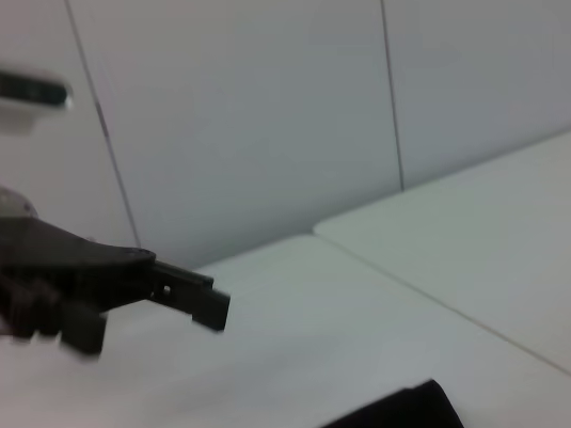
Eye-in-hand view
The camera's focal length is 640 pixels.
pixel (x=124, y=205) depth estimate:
824 mm
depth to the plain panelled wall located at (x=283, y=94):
867 mm
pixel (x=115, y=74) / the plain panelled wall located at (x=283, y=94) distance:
216 mm
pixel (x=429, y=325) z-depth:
599 mm
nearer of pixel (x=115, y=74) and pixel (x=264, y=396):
Pixel (x=264, y=396)
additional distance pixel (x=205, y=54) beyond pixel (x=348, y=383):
276 mm
